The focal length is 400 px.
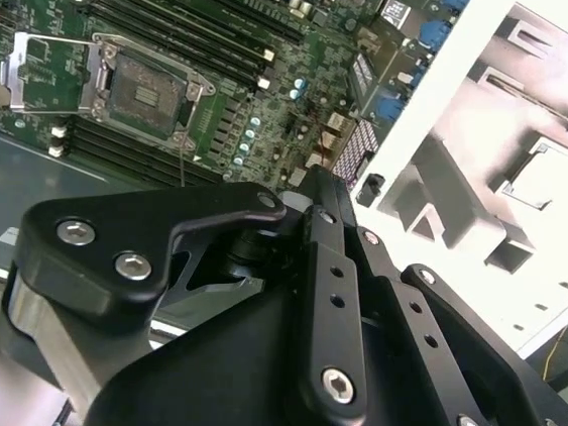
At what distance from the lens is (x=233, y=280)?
109mm

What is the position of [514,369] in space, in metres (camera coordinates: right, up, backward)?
(0.052, -0.035, -0.088)

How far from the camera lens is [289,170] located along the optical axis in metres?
0.369

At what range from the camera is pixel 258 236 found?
0.353ft

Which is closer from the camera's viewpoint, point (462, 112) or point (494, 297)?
point (462, 112)

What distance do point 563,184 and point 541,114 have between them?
0.070 m

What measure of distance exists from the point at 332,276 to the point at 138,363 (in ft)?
0.147

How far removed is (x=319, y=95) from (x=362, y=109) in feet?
0.362

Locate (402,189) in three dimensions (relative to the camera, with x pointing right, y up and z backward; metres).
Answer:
(0.116, 0.023, -0.388)

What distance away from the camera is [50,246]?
68 millimetres

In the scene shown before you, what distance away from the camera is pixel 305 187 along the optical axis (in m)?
0.155

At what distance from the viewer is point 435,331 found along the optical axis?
87 millimetres

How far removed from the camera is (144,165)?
37.4cm

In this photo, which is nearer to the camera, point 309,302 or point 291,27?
point 309,302

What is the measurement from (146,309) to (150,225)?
0.065 ft

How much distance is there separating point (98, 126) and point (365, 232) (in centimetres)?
31.0

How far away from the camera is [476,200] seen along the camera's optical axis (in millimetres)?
266

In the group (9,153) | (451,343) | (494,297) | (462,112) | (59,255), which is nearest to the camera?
(59,255)

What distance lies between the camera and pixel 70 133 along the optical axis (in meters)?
0.356

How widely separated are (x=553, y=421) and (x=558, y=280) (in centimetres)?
44.9

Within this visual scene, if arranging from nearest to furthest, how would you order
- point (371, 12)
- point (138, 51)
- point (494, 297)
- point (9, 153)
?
point (371, 12)
point (138, 51)
point (9, 153)
point (494, 297)

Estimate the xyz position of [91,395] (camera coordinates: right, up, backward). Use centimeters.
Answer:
(-3.0, -2.8, -6.3)

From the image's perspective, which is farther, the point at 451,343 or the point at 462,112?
the point at 462,112
